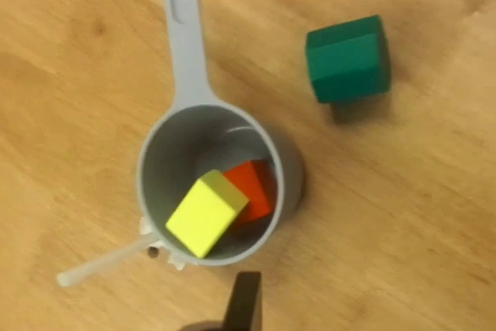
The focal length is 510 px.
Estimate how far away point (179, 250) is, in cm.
28.2
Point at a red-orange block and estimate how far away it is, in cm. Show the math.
Position in the image: (251, 177)
Endpoints: (245, 162), (257, 218)
Size in the image = sqrt((257 - 245)^2 + (218 - 162)^2) = 57 px
True size: about 3.3 cm
Distance from the camera = focal length * true size / size in the image = 510 * 3.3 / 57 = 29.5 cm
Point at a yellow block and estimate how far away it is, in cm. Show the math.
Position in the image: (213, 201)
Endpoints: (182, 242), (230, 182)
Size in the image = sqrt((230 - 182)^2 + (242 - 182)^2) = 77 px
True size: about 4.2 cm
Distance from the camera = focal length * true size / size in the image = 510 * 4.2 / 77 = 27.8 cm
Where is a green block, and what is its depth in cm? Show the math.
Position in the image: (346, 49)
Endpoints: (339, 23), (357, 98)
Size in the image = sqrt((357 - 339)^2 + (98 - 23)^2) = 77 px
True size: about 3.8 cm
Distance from the camera = focal length * true size / size in the image = 510 * 3.8 / 77 = 25.2 cm
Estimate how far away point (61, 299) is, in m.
0.389
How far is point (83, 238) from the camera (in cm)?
37.3
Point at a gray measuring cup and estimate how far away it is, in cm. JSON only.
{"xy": [207, 136], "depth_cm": 31.7}
